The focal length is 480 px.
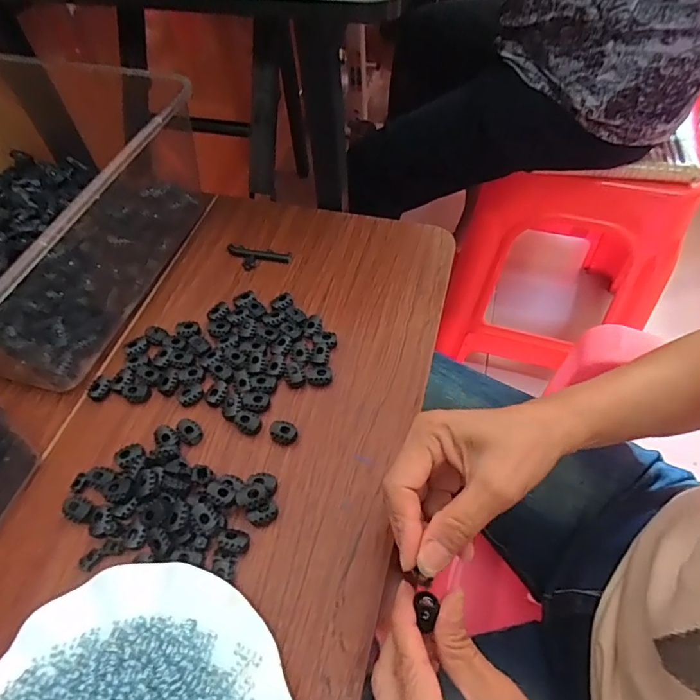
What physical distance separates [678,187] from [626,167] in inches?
3.03

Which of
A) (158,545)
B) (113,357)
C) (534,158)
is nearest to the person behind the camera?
(158,545)

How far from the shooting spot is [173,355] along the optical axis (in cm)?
43.0

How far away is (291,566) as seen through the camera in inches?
13.35

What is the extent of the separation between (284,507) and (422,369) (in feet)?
0.543

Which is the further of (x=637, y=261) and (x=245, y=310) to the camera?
(x=637, y=261)

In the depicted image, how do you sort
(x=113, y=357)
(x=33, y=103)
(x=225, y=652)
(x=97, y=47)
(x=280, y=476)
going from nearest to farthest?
(x=225, y=652) → (x=280, y=476) → (x=113, y=357) → (x=33, y=103) → (x=97, y=47)

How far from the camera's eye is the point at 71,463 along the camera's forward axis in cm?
38.5

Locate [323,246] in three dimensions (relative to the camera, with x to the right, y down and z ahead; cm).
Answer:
(-2.8, -11.1, 51.7)

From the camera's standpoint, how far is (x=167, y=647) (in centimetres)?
29.1

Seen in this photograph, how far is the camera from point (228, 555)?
0.335 meters

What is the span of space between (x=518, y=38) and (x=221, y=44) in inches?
29.31

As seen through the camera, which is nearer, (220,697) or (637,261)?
(220,697)

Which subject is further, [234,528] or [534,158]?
[534,158]

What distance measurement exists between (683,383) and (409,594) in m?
0.243

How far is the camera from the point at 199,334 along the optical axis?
446mm

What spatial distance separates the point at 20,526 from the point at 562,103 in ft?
2.190

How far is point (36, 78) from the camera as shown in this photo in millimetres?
512

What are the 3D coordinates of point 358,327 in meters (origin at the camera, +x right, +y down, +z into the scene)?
(0.008, -0.021, 0.457)

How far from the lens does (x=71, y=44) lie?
2.298 feet

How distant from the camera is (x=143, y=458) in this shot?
37.4 centimetres

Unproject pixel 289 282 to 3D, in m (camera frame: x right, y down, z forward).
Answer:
(-0.061, -0.068, 0.486)

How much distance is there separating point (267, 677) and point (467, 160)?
65.0 cm
